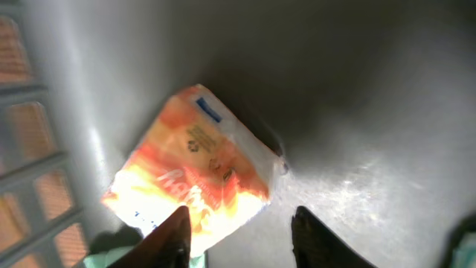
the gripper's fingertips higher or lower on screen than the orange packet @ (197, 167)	Lower.
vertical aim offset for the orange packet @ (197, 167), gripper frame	Up by 2 centimeters.
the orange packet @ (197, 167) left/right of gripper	Left.
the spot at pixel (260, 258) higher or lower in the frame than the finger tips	Lower.
